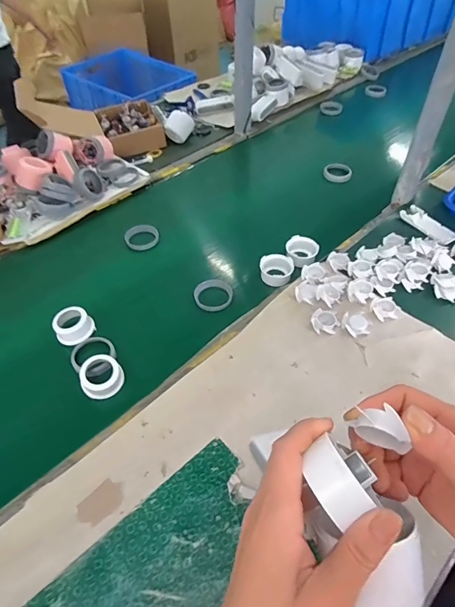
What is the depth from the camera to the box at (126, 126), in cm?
95.3
